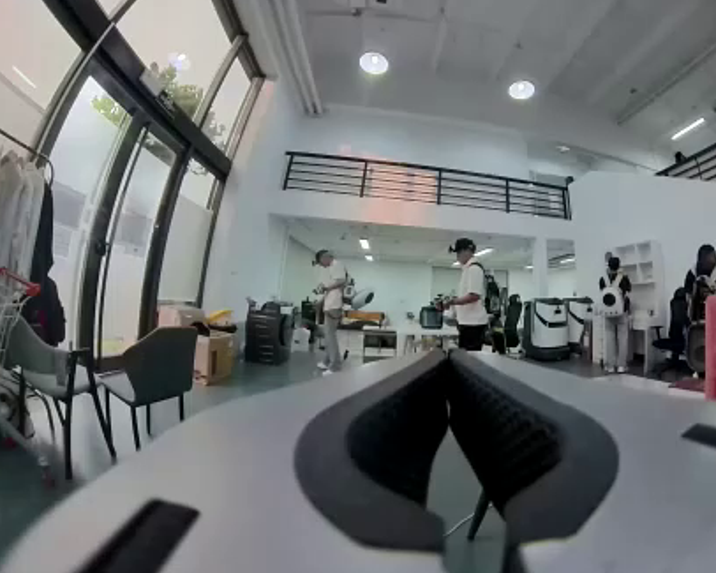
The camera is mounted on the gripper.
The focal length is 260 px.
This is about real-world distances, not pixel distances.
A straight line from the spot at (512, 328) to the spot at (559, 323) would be one hundred four centimetres long.
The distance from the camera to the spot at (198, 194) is three hundred sixty-three centimetres.
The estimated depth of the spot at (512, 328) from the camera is three hundred eighty-one centimetres.
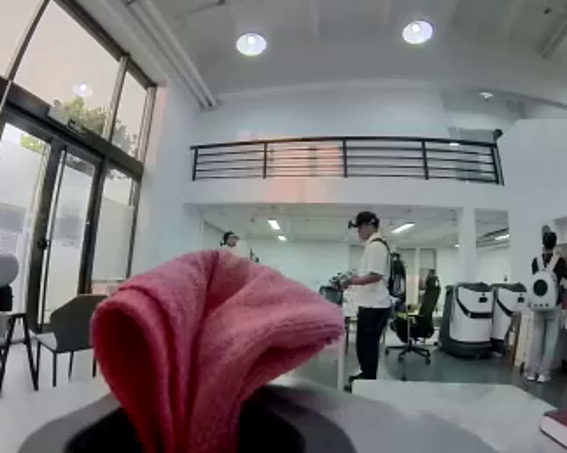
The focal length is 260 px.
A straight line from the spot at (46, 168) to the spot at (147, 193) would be one hundred ninety centimetres long.
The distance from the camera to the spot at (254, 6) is four hundred thirty-four centimetres.
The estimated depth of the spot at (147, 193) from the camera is four hundred fourteen centimetres.
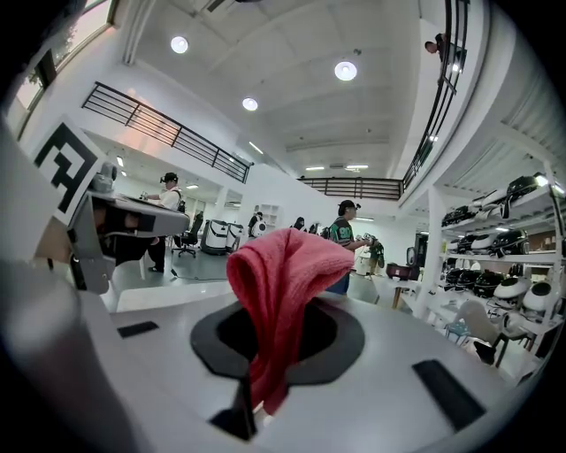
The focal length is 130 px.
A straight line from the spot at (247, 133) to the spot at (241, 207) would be three hundred forty centimetres long.
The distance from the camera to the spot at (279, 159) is seven hundred thirty-five centimetres.
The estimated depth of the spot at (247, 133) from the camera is five hundred twenty-four centimetres.
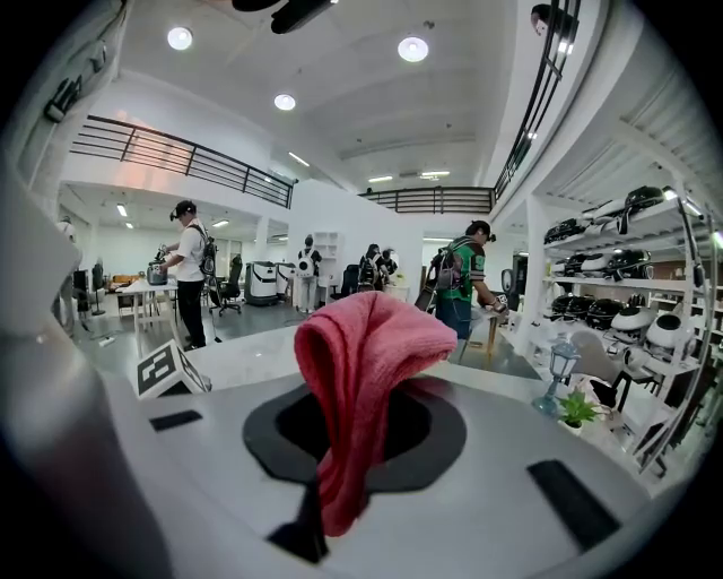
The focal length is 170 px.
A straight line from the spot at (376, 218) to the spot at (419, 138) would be four hundred twelve centimetres long.
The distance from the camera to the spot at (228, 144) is three hundred three centimetres.
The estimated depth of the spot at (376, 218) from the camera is three hundred eighty-four centimetres.
